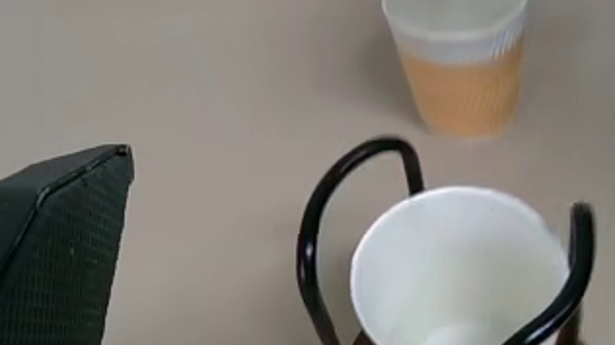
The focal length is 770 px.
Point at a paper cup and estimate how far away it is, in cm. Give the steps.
Position in the image: (456, 0)
Edges: (396, 41), (520, 41)
Size in the image = 520 − 396 = 124 px
Real size ≈ 5.7 cm
Distance from the camera = focal length × real size ÷ size in the image = 770 × 5.7 ÷ 124 = 35.4 cm
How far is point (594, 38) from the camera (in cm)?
43.0
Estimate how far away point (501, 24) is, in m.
0.340
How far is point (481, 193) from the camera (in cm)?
26.2
